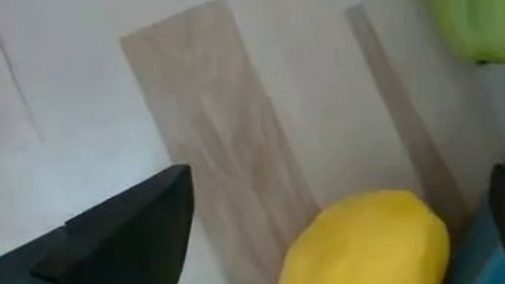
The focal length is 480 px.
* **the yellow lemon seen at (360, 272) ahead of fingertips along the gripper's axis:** 0.030 m
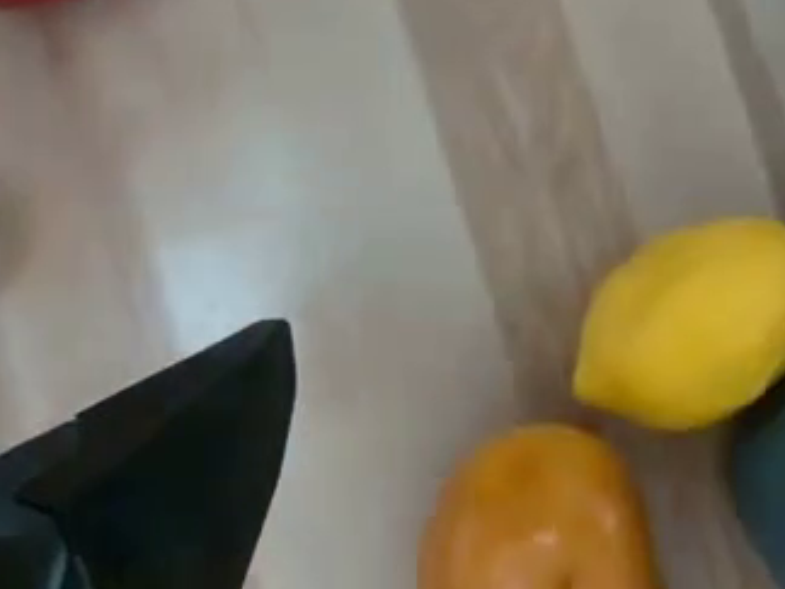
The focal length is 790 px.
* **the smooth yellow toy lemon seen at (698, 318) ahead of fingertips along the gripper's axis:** 0.072 m
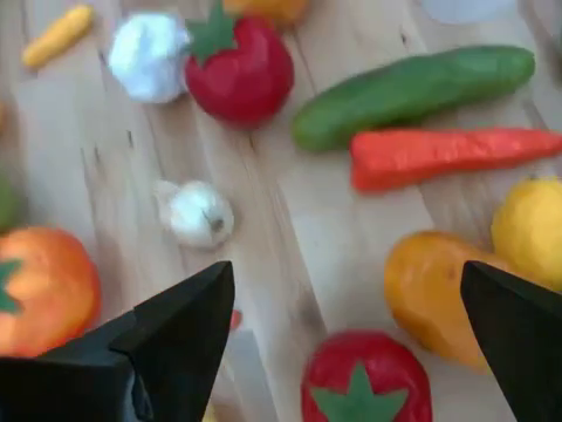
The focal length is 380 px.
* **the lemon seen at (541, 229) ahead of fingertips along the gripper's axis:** 0.090 m
